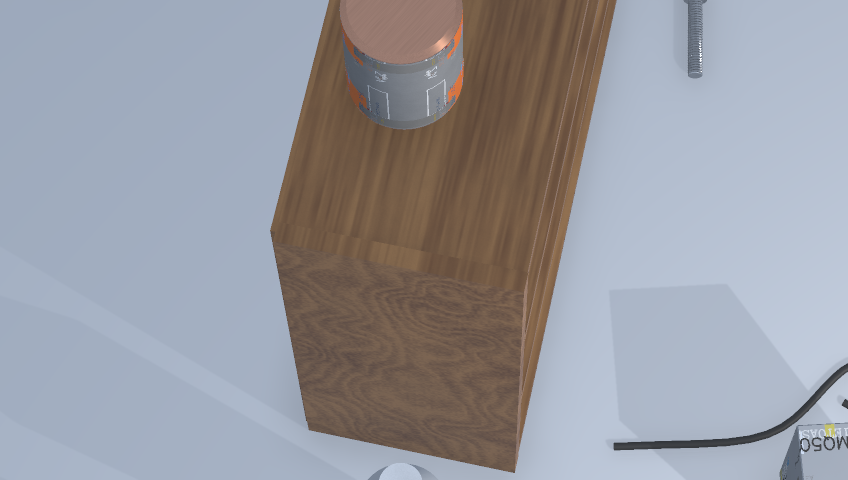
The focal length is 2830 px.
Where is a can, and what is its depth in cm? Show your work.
Position in the image: (403, 59)
Endpoints: (345, 65), (462, 65)
Apparent size = 462 - 345 = 117 px
True size ≈ 7.2 cm
Distance from the camera = focal length · true size / apparent size = 2830 · 7.2 / 117 = 174.2 cm
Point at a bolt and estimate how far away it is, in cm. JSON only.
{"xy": [695, 37], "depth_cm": 224.0}
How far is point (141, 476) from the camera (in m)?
2.136
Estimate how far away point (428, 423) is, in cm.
206.0
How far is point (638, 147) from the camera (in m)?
2.223
